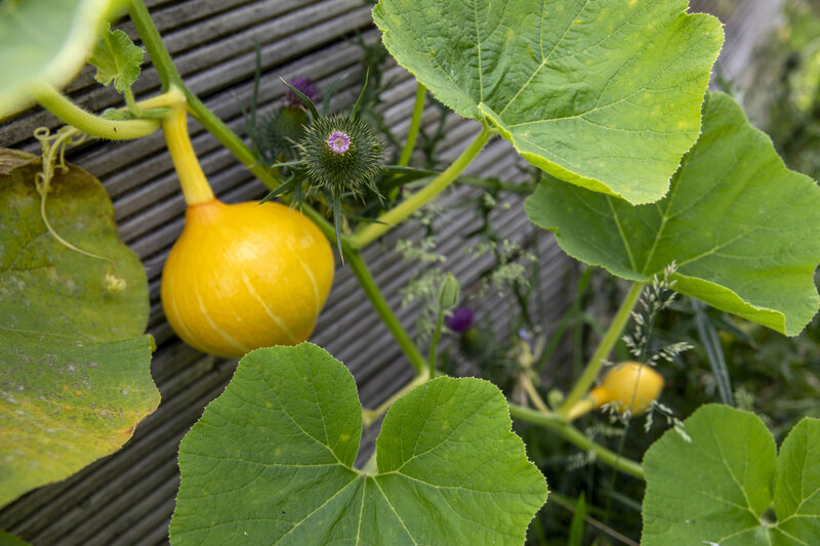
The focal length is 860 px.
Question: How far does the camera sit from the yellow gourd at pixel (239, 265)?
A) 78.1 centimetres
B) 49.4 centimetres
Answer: B

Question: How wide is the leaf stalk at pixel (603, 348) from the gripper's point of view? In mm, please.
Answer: 10 millimetres

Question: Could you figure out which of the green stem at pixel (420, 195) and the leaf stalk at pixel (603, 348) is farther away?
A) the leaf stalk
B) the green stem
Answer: A

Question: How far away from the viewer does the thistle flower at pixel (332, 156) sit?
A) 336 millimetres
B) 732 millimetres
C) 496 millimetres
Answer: C

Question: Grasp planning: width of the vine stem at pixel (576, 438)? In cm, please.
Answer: 1.0 centimetres

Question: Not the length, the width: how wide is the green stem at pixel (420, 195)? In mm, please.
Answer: 9 millimetres

